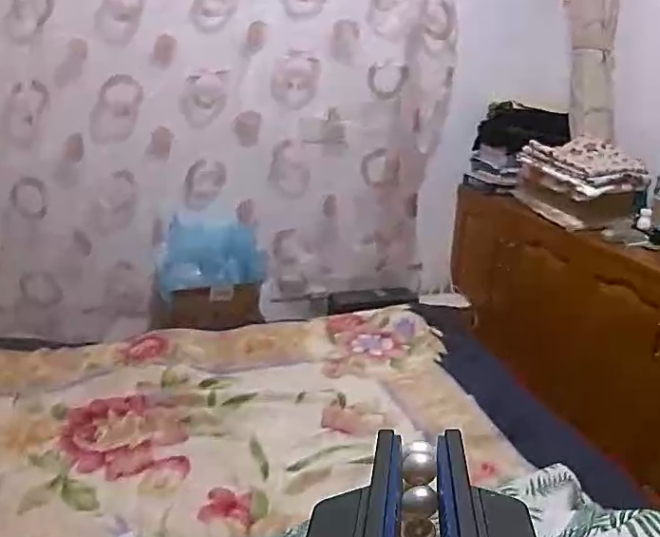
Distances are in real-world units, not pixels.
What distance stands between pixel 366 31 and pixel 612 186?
3.346 ft

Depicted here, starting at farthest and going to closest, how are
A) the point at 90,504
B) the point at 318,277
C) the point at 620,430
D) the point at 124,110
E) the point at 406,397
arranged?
the point at 318,277, the point at 124,110, the point at 620,430, the point at 406,397, the point at 90,504

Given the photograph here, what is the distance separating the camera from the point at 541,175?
180.7 centimetres

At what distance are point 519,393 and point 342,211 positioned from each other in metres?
1.121

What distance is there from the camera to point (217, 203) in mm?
2052

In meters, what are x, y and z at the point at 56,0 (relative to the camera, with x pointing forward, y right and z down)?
(1.639, -0.930, -0.879)

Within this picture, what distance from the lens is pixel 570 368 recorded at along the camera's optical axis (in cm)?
173.3

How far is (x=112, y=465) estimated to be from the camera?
954 mm

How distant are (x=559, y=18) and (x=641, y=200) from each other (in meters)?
0.925

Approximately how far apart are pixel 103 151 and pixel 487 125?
142.5 cm

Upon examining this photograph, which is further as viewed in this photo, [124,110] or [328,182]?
[328,182]

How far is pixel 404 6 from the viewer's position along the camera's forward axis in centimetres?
199.4

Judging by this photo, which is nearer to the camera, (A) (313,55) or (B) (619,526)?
(B) (619,526)

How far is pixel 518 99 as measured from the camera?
222.9 centimetres

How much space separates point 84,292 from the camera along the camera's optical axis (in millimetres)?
1968

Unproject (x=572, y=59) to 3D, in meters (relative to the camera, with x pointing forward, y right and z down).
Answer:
(2.017, 0.906, -0.824)

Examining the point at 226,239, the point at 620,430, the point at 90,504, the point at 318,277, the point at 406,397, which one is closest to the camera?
the point at 90,504

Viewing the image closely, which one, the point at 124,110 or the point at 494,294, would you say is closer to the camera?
the point at 124,110

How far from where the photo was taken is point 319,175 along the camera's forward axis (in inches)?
83.27

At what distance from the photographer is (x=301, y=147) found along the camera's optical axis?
81.61 inches

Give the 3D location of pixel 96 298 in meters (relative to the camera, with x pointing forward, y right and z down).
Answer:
(1.993, -0.848, 0.099)

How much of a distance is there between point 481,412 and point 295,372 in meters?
0.420

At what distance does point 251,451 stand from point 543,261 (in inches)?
48.30
